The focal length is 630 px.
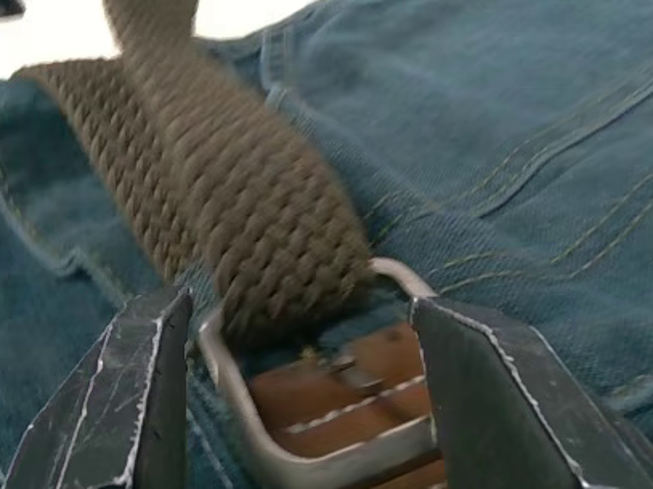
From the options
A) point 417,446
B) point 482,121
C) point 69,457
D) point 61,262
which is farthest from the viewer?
point 482,121

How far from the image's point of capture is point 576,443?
65 millimetres

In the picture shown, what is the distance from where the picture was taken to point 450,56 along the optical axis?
0.780ft

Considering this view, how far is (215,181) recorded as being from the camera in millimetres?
127

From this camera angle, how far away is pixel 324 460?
0.102m

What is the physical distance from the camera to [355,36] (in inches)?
10.23

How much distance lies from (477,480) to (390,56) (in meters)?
0.191

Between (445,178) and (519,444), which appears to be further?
(445,178)

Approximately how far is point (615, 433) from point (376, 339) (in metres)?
0.058

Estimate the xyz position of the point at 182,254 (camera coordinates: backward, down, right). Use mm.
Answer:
(-135, 2, -31)

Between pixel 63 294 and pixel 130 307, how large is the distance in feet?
0.279

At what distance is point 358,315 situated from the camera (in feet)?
0.427

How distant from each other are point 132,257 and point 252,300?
5.2 cm

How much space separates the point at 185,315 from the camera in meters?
0.094

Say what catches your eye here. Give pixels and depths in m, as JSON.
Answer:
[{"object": "silver buckle", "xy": [305, 464], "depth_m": 0.101}]

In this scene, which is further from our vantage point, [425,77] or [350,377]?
[425,77]

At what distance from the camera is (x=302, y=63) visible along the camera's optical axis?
24.6cm

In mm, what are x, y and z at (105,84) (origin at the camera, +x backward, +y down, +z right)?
(-158, -41, -57)
